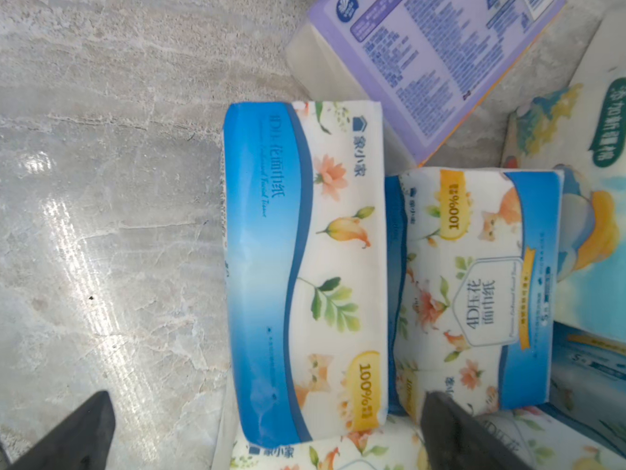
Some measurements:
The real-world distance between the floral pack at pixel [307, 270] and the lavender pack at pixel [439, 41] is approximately 14.4 centimeters.
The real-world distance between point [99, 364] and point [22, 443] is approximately 6.3 centimeters.
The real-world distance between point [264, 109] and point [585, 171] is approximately 19.3 centimeters.
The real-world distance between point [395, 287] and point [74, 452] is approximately 15.9 centimeters.
